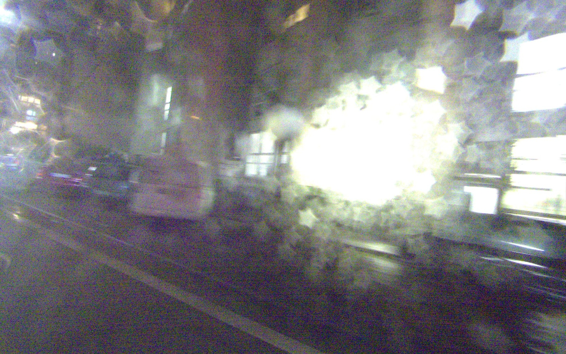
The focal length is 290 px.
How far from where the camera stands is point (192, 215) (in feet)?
23.0

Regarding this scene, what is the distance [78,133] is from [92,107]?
303 cm

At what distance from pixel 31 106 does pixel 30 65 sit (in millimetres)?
69137

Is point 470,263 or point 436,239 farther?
point 436,239

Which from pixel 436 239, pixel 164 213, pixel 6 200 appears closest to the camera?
pixel 436 239

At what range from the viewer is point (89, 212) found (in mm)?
8125

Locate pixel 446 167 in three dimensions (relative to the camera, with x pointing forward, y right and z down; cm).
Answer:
(1237, 691, -73)

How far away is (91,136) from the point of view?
31341 mm

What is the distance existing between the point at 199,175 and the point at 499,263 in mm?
6058

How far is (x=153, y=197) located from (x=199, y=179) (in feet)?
3.67

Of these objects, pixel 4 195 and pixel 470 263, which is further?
pixel 4 195

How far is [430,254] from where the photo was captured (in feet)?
16.0

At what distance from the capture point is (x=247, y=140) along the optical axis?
19.4 m

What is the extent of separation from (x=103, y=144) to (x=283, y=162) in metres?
31.6

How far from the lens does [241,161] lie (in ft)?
64.4

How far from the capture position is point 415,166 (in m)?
11.2

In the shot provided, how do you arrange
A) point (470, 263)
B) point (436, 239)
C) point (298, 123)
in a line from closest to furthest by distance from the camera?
point (470, 263)
point (436, 239)
point (298, 123)

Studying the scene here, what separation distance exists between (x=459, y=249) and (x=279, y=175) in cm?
446

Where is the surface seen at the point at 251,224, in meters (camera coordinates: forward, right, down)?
(6.35, -0.72, 0.84)

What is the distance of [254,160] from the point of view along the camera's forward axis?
64.3 feet

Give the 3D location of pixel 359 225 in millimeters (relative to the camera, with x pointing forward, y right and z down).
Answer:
(10652, 2742, 1425)

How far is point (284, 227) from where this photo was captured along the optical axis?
5787 mm

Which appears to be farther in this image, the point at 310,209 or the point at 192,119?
the point at 192,119
